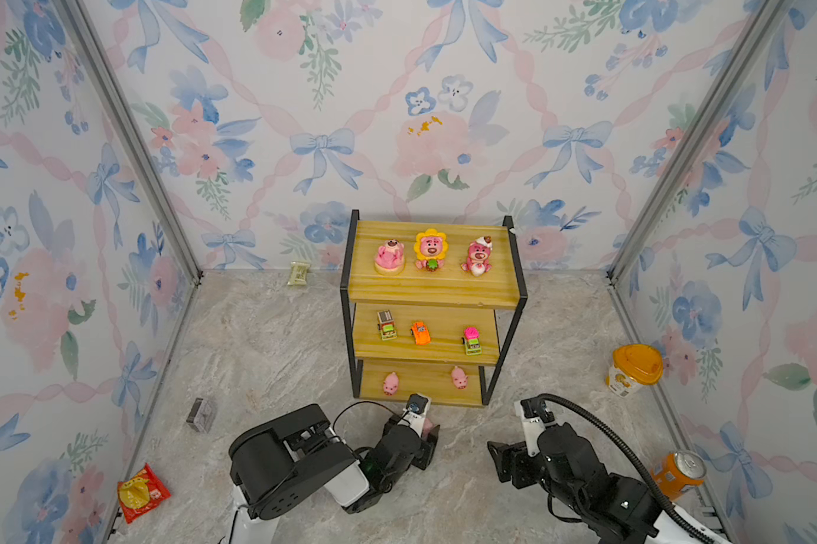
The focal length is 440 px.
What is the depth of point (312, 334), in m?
1.10
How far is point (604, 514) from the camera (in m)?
0.58
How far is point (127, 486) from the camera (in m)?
0.82
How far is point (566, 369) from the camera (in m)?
1.04
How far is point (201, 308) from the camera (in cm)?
115.2
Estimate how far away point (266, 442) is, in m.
0.53
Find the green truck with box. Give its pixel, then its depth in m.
(385, 319), 0.855 m
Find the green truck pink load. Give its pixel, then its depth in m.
(472, 339), 0.835 m
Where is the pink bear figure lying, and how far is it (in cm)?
(478, 256), 71.6 cm
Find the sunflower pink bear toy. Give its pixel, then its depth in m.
(430, 246), 0.721 m
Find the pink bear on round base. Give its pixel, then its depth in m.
(391, 259), 0.728 m
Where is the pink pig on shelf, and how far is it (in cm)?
(459, 380), 97.6 cm
